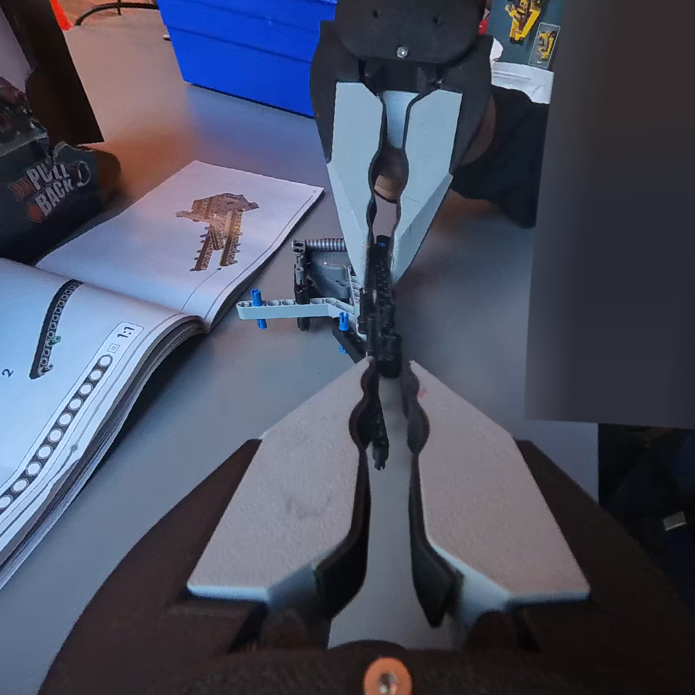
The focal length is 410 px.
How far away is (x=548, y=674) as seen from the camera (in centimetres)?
4.3

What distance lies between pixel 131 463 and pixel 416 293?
0.206 meters

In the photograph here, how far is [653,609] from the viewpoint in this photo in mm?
52

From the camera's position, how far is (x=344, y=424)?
0.099 metres

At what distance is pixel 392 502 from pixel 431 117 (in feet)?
0.639

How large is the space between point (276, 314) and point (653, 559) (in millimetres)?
270

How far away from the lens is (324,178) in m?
0.417

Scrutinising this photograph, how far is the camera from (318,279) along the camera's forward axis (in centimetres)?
27.6

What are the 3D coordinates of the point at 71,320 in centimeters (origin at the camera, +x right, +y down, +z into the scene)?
(-14.1, -1.1, 23.4)

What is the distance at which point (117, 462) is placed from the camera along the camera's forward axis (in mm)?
203

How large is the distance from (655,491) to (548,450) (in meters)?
0.118

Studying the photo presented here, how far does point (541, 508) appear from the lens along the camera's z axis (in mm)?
71

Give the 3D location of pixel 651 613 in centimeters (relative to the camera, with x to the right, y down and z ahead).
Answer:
(4.6, 4.0, 5.1)

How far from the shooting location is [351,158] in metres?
0.222

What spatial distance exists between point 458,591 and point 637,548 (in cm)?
3.2

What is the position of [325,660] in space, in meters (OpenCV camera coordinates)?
(-0.003, 0.040, 0.048)

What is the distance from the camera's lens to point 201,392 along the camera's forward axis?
23.4 centimetres

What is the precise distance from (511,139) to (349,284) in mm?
184
